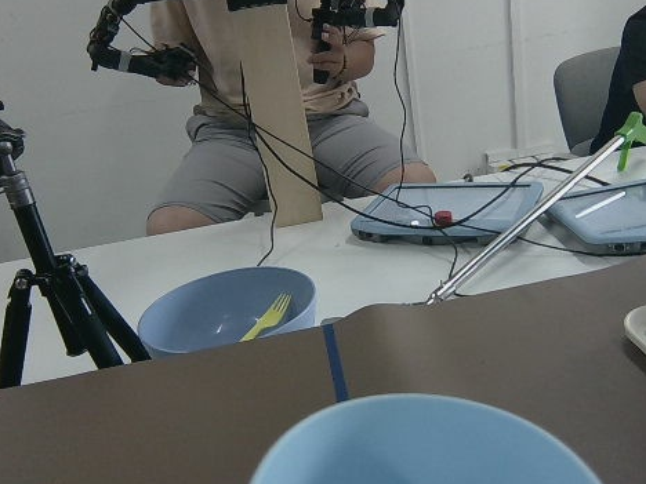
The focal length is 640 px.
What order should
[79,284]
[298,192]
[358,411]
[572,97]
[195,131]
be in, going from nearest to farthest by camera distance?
[358,411]
[79,284]
[298,192]
[195,131]
[572,97]

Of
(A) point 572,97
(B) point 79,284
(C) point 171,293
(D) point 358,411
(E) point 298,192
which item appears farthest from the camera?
(A) point 572,97

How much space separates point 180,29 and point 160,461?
53.42 inches

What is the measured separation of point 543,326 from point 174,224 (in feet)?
2.975

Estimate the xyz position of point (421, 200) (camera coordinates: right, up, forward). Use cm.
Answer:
(17.6, 7.4, 113.4)

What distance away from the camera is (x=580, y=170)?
1.038 metres

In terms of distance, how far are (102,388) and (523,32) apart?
2291 mm

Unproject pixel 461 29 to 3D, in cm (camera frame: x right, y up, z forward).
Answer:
(52.7, 80.8, 240.6)

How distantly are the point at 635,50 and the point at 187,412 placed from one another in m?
1.325

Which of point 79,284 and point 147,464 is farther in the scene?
point 79,284

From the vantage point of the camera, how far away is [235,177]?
1460mm

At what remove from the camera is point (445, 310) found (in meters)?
0.611

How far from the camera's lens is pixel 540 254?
921 millimetres

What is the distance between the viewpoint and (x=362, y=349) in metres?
0.574

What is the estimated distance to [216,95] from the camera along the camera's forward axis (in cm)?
157.0

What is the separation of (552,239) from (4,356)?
2.435 feet

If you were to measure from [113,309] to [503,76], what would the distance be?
211.6 cm

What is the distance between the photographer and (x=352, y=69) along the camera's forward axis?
1585 millimetres

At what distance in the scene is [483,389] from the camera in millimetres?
493

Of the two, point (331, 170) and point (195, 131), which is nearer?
point (331, 170)

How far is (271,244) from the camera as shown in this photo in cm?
113.2

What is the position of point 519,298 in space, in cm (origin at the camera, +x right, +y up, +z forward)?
(19.0, -5.5, 60.9)

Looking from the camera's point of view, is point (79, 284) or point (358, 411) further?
point (79, 284)
